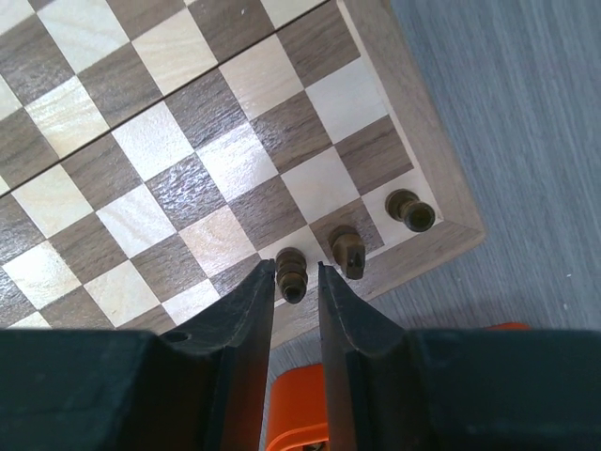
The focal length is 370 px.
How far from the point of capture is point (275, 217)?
0.623 ft

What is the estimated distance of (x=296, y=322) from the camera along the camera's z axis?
206mm

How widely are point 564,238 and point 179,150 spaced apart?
0.753ft

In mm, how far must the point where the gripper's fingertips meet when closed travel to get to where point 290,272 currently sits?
21

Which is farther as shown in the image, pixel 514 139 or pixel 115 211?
pixel 514 139

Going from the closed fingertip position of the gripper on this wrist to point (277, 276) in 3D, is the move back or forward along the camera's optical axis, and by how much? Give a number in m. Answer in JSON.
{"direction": "forward", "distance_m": 0.023}

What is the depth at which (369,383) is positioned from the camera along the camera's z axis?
5.1 cm

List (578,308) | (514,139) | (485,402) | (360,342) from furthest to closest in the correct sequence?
(578,308) → (514,139) → (360,342) → (485,402)

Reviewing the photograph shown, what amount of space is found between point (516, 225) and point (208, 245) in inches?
7.12

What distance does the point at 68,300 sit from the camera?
0.198 m

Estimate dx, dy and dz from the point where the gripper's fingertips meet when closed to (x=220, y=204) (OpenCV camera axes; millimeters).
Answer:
(-39, -29, 38)

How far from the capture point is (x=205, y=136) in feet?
0.586

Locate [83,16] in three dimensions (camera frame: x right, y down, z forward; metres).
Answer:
(-0.099, -0.094, 0.165)

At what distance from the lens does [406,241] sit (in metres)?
0.195

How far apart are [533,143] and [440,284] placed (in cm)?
9.8

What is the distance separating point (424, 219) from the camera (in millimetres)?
160

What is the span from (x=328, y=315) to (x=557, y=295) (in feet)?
0.694

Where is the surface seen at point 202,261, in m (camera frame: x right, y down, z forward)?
(-0.053, 0.019, 0.195)

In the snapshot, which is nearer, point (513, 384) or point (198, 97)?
point (513, 384)

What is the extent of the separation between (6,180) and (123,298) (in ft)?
0.268

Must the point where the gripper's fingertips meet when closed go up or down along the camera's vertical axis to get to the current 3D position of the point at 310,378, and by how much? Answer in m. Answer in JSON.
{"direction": "down", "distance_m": 0.078}

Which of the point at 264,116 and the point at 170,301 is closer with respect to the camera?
the point at 264,116

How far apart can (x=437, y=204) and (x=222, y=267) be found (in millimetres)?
117

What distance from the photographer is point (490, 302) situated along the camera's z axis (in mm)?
233

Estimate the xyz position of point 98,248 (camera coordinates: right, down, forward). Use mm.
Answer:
(-107, 12, 191)

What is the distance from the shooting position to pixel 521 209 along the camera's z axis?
0.716ft

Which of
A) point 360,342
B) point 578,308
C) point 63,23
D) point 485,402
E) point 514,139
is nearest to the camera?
point 485,402
